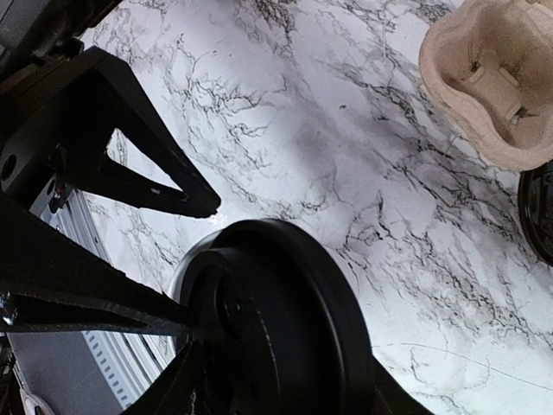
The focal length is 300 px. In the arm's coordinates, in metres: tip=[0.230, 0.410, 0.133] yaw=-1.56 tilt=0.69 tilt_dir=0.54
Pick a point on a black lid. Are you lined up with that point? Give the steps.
Black lid: at (276, 320)
Spot straight below the gripper: (272, 356)
Offset right in the picture ≈ 0.011 m
Offset up in the picture ≈ 0.020 m
Picture right, in the arm's axes = (cos(yaw), sin(yaw)) = (cos(-1.56), sin(-1.56)) = (0.011, -1.000)
Picture up, in the arm's axes = (-sin(yaw), cos(yaw)) = (1.000, 0.011)
Move = offset right * picture right + offset up * picture up = 0.011 * (0.011, -1.000) + 0.020 * (1.000, 0.011) = (0.020, -0.011) m
Target = tip + move = (0.230, 0.410) + (0.020, -0.011) = (0.250, 0.399) m
Distance to move = sqrt(0.020^2 + (-0.011)^2) = 0.023 m
Lined up (within 0.02 m)? 0.023 >= 0.02, so no
